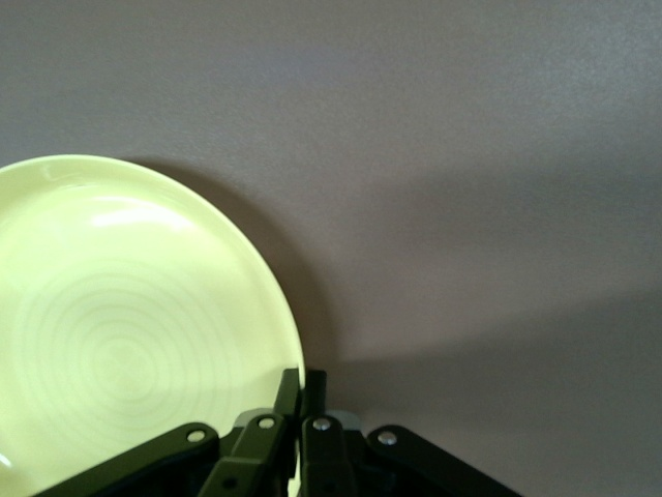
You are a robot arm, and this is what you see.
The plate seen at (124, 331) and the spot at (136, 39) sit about 4.6 inches from each other.
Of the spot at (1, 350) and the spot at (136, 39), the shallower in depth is the spot at (136, 39).
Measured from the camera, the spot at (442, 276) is 5.9 inches away.
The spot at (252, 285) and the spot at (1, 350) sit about 5.0 inches from each other.
